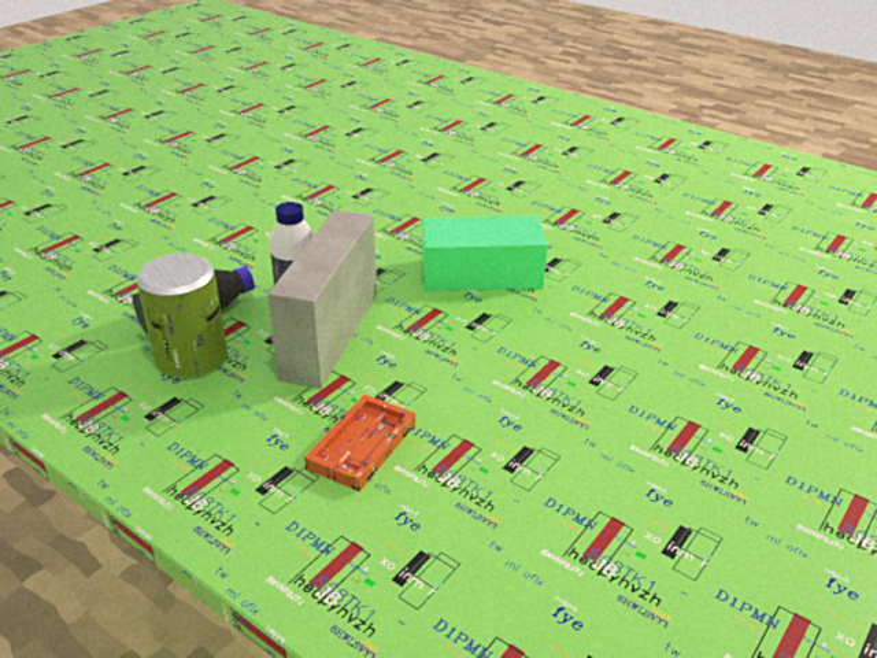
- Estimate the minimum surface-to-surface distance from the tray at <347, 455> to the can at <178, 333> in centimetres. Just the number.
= 16.3
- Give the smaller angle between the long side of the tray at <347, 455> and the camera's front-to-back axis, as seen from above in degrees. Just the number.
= 28
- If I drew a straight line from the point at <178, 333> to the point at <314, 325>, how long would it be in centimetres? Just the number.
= 13.8
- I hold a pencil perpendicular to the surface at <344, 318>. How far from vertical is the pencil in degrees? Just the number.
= 90
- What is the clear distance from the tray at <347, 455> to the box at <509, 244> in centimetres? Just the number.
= 21.5
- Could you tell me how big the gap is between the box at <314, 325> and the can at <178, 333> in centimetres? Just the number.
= 6.6
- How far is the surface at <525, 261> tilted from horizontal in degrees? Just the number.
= 90
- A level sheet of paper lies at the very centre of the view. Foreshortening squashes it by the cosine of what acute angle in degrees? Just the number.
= 54
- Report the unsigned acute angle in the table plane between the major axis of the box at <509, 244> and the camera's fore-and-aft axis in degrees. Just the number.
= 86
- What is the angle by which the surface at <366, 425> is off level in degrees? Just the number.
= 0
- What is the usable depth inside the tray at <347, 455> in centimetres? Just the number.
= 0.8
